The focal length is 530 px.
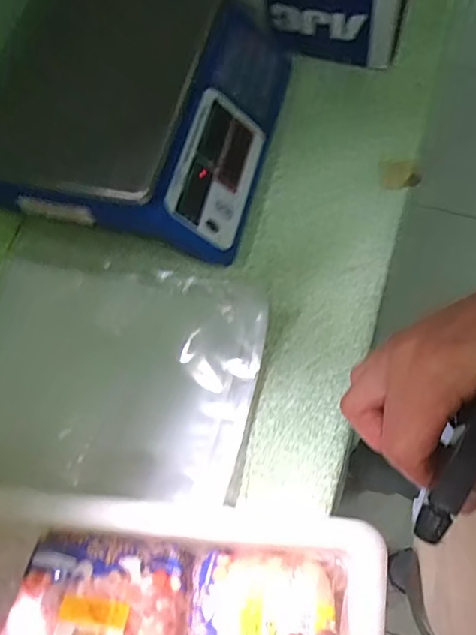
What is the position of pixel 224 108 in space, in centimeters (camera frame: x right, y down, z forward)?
(-1.3, -25.1, 68.6)

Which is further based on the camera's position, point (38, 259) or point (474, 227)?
point (474, 227)

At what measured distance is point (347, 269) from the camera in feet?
2.15

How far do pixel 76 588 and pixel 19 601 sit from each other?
4.9cm

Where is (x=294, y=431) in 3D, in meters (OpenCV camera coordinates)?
(0.062, 0.125, 0.570)

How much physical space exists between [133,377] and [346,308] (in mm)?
260

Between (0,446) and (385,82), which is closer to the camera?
(0,446)

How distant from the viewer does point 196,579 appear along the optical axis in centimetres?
47.7

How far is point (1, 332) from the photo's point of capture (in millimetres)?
657

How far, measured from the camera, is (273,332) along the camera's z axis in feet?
2.09

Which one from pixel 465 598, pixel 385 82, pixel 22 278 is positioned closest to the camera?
pixel 465 598

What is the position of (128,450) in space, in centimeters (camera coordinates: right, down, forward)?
(-11.8, 14.5, 57.6)

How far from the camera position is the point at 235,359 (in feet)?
1.93

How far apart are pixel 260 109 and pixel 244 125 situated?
54 millimetres

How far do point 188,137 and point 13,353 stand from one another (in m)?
0.32

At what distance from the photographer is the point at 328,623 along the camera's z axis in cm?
42.3

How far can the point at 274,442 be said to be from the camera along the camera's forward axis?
22.32 inches

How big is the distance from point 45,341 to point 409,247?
4.179ft

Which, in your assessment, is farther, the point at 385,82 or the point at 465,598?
the point at 385,82

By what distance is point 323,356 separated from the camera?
60.4cm

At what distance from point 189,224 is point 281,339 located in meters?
0.16

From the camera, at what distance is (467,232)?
1.59 metres

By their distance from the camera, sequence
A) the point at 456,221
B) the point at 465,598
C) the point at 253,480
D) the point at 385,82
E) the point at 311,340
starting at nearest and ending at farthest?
the point at 465,598 → the point at 253,480 → the point at 311,340 → the point at 385,82 → the point at 456,221
